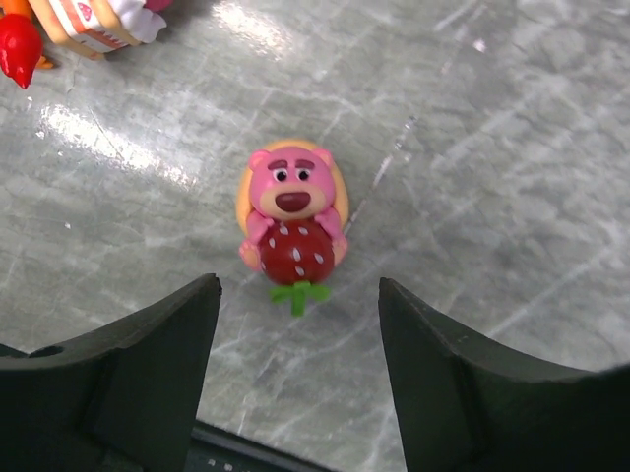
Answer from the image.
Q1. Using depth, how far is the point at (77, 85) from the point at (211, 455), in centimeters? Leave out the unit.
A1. 22.2

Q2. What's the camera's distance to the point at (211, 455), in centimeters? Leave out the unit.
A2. 24.1

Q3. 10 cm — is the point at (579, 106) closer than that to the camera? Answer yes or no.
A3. No

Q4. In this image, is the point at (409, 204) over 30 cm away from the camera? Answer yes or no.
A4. No

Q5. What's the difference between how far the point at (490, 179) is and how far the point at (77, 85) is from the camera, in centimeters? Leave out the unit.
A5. 3.0

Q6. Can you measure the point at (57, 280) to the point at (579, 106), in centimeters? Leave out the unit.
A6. 28.3

